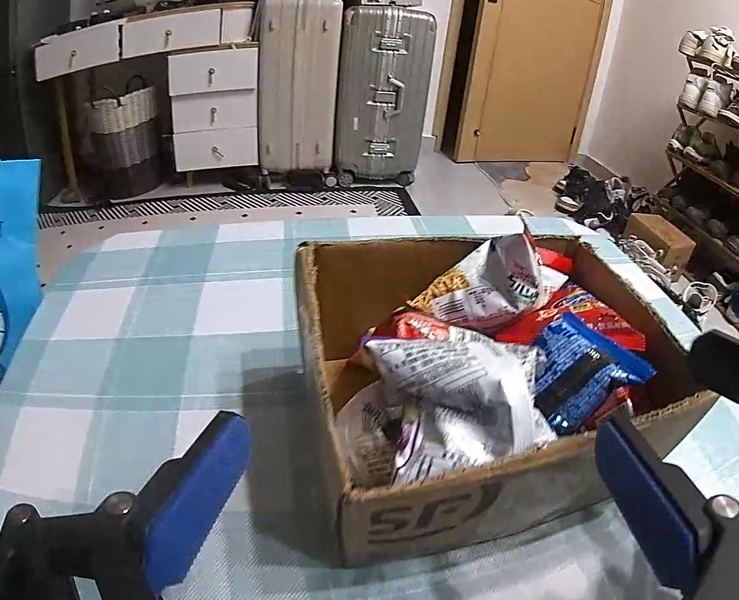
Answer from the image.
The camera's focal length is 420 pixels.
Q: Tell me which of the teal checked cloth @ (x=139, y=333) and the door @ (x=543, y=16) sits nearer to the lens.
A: The closer one is the teal checked cloth.
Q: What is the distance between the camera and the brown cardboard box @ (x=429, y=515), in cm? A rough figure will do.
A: Maybe 15 cm.
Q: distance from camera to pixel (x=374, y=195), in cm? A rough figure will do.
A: It's about 162 cm away.
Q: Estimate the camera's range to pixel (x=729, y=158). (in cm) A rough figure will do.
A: I'd say 110 cm.
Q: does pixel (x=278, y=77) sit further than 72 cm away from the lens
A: Yes.
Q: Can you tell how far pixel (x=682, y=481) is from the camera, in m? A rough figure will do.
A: About 0.06 m from the camera.
